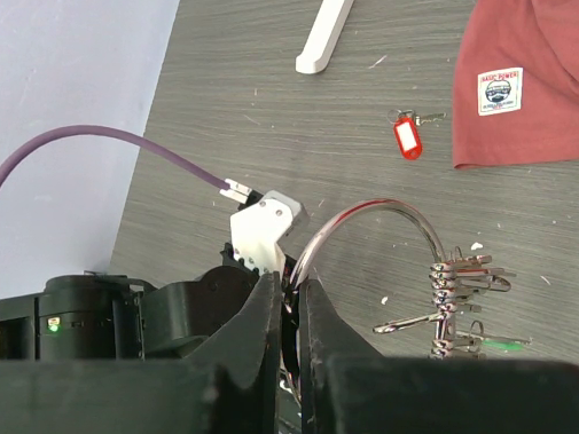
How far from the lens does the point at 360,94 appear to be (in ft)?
1.720

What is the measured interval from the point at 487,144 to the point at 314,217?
0.204 m

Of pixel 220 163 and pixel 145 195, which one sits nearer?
pixel 220 163

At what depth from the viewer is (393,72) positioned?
1.647 ft

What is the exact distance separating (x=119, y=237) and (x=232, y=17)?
0.404 meters

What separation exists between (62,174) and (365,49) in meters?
0.528

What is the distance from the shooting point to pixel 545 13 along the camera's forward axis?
1.281ft

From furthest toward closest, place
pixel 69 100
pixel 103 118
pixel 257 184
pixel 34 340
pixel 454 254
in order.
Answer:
1. pixel 103 118
2. pixel 69 100
3. pixel 257 184
4. pixel 454 254
5. pixel 34 340

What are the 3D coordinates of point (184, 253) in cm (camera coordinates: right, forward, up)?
(-15.5, 66.4, -5.4)

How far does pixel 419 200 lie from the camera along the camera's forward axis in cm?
45.7

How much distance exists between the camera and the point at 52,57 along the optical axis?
27.74 inches

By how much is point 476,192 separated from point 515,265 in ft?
0.250

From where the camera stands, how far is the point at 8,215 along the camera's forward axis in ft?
2.297

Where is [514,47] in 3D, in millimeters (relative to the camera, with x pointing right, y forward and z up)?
(209, 417, 158)

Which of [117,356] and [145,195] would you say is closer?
[117,356]

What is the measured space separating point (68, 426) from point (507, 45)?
481mm

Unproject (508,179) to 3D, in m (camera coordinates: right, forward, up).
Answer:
(0.200, 0.408, 0.034)

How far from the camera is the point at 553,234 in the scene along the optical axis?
14.85 inches

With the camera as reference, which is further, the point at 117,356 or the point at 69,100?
the point at 69,100

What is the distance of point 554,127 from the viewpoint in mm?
381

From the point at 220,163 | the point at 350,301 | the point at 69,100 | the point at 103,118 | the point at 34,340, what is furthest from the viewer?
the point at 103,118

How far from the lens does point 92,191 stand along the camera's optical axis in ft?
2.603

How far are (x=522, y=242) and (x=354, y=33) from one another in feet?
1.029
